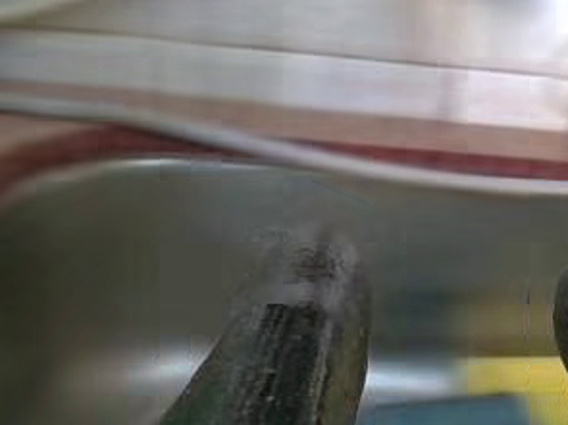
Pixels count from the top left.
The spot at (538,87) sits 486mm from the camera.
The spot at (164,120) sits 454mm from the camera.
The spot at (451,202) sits 432mm from the camera.
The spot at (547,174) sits 428mm from the camera.
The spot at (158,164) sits 448mm from the camera.
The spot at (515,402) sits 364mm from the camera.
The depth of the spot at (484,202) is 429mm.
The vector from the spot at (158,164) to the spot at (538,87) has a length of 241mm.
